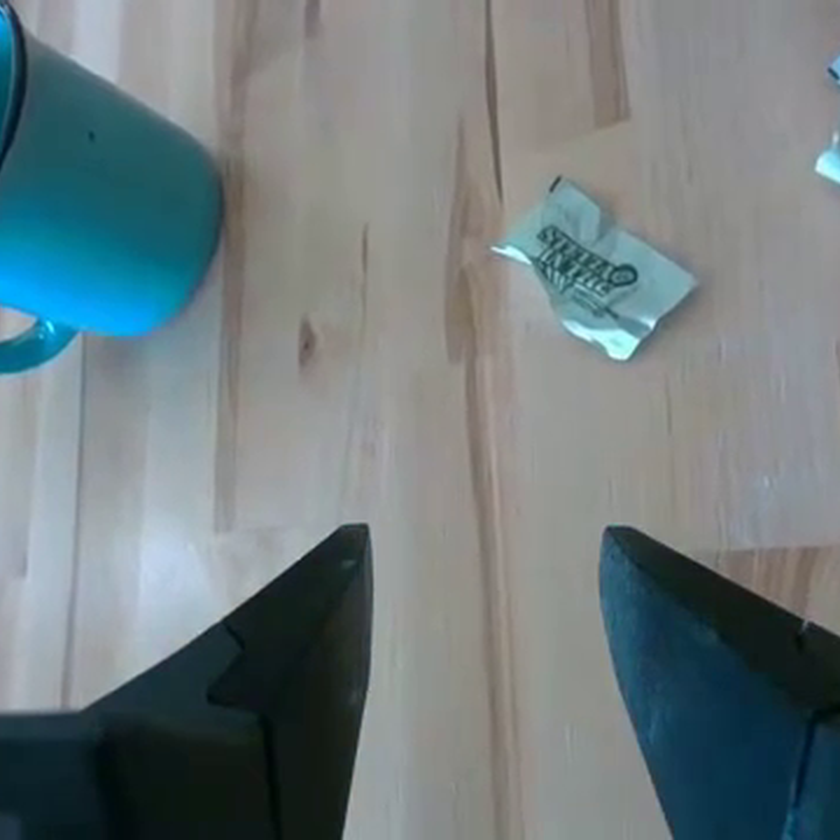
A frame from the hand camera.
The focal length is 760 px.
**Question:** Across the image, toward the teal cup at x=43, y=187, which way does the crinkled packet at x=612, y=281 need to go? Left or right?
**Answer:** left

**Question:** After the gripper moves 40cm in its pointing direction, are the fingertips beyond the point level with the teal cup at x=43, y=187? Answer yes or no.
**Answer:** yes

